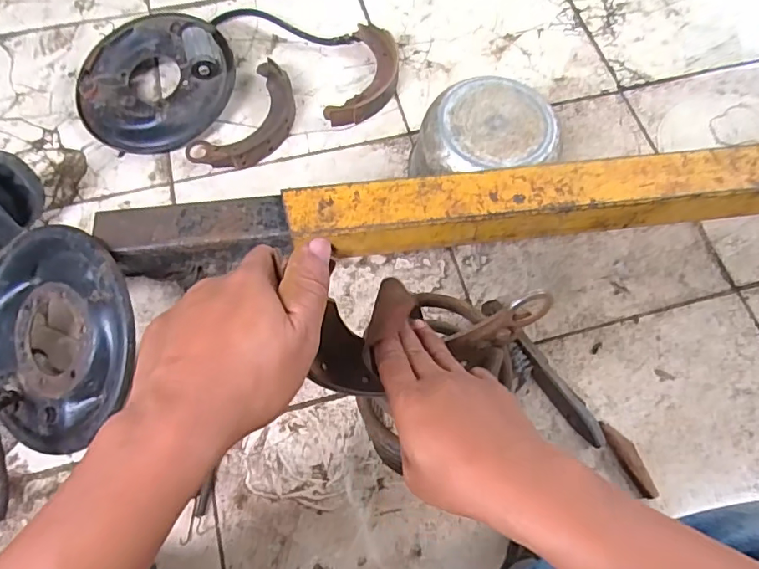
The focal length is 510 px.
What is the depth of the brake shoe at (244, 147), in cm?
85.9
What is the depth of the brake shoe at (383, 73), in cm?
89.7
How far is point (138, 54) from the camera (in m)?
0.81
